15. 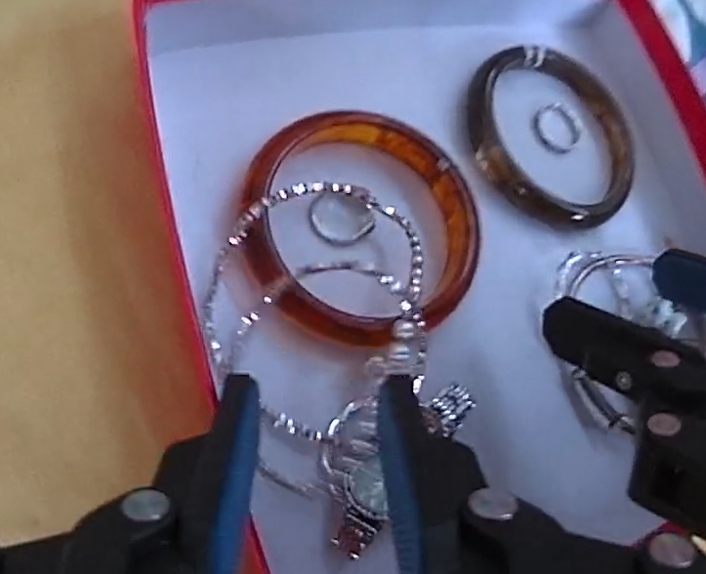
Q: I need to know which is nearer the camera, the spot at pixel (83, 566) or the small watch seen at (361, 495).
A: The spot at pixel (83, 566)
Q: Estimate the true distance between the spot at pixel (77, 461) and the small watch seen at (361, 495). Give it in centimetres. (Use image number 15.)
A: 7.9 centimeters
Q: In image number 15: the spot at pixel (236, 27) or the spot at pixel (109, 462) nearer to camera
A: The spot at pixel (109, 462)
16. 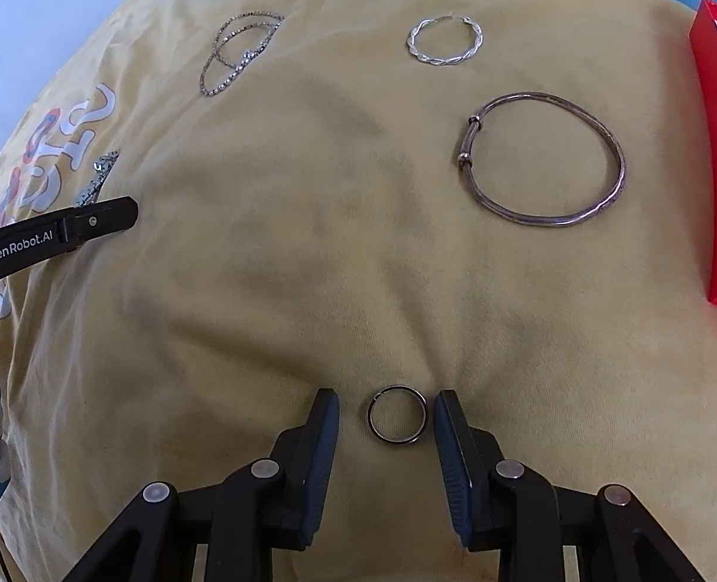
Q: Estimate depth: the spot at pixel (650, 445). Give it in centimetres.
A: 7.7 centimeters
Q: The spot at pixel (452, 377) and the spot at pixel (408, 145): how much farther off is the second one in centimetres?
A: 3.3 centimeters
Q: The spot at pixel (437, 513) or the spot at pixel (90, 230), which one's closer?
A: The spot at pixel (437, 513)
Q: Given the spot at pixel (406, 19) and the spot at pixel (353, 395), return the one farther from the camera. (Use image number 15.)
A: The spot at pixel (406, 19)
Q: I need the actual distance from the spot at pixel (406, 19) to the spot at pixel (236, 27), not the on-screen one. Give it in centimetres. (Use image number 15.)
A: 6.4 centimeters
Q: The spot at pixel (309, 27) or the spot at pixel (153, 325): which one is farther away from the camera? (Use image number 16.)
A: The spot at pixel (309, 27)
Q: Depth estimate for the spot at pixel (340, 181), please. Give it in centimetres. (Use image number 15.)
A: 18.8 centimeters
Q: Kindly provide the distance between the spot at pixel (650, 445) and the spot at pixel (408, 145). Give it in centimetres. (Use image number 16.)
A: 14.0 centimeters
